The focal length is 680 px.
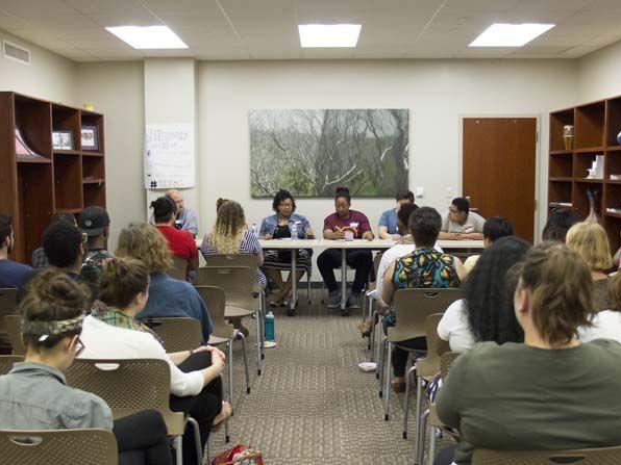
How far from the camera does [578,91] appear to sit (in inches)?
322

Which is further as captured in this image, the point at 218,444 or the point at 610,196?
the point at 610,196

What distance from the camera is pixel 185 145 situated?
8.04 metres

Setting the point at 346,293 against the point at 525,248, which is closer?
the point at 525,248

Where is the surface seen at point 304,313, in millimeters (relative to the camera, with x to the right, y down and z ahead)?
(-57, 808, 6754)

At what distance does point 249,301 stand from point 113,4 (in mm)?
2692

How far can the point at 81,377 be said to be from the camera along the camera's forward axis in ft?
7.31

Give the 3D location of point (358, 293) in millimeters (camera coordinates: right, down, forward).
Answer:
(502, 637, 7032)

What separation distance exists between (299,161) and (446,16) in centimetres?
286

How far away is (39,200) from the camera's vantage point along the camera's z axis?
21.0 feet

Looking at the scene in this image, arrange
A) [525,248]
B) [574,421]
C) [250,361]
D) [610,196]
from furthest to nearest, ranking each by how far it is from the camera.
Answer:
[610,196] > [250,361] > [525,248] > [574,421]

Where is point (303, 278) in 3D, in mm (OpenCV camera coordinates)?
(-83, 561, 8321)

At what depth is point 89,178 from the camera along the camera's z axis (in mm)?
7570

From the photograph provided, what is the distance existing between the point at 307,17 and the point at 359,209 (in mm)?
2894

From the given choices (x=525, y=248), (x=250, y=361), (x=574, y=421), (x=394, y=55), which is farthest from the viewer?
(x=394, y=55)

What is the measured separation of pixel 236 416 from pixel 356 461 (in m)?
0.91

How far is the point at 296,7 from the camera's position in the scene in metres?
5.62

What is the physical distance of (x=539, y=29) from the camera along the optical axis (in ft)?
21.5

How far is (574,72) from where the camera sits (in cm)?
818

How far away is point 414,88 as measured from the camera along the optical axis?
8.19 metres

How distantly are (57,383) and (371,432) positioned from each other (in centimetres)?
226

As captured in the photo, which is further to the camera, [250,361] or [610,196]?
[610,196]

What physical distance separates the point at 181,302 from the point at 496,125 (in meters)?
6.05
